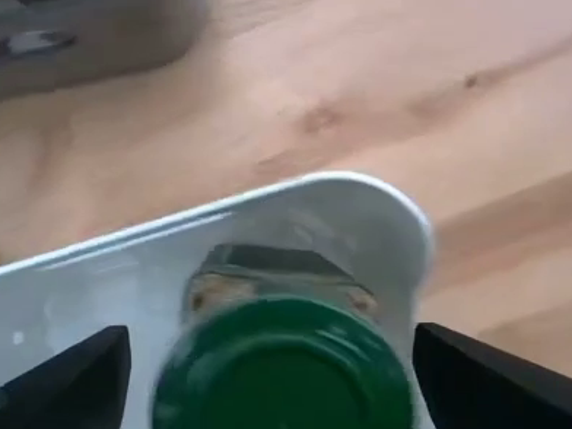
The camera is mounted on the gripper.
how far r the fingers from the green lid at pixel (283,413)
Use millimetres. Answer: 29 mm
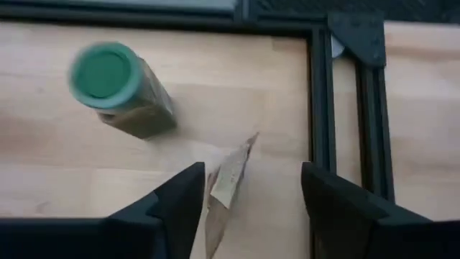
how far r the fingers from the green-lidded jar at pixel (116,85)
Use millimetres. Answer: 97 mm
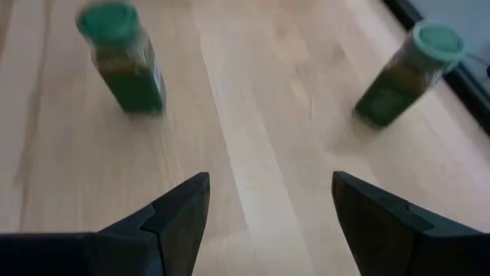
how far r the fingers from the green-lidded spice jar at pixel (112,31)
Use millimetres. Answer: 160 mm
